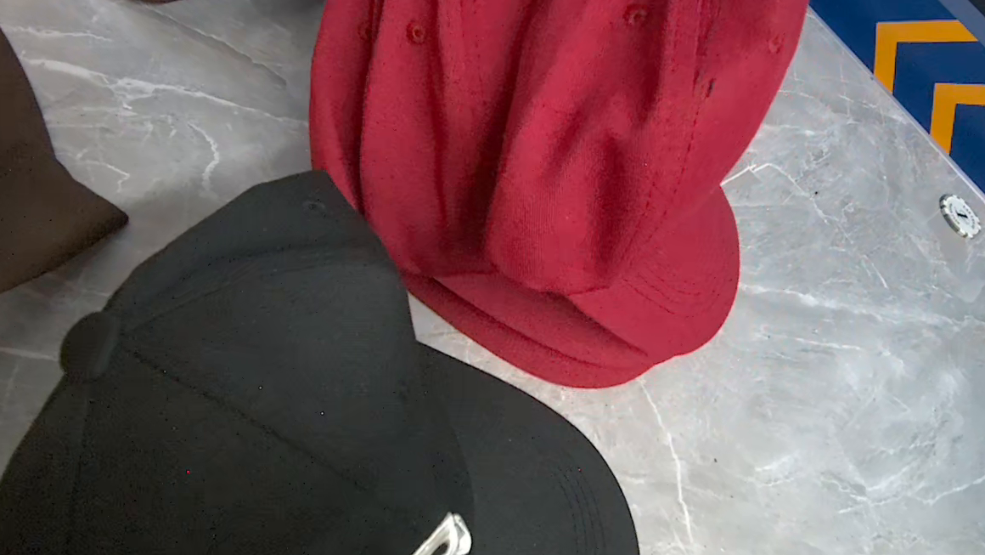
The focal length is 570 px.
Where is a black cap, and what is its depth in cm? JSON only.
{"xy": [256, 428], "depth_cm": 14.3}
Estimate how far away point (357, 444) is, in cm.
15.5
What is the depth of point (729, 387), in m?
0.33
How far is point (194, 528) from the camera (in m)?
0.14
